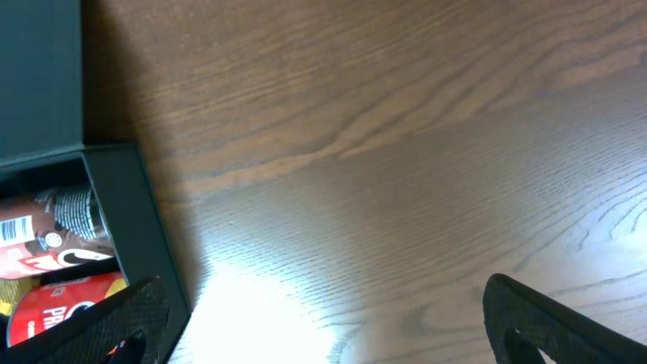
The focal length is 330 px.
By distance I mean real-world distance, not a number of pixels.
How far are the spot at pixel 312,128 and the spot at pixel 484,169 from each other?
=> roughly 182 mm
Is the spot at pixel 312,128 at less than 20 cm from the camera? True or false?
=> false
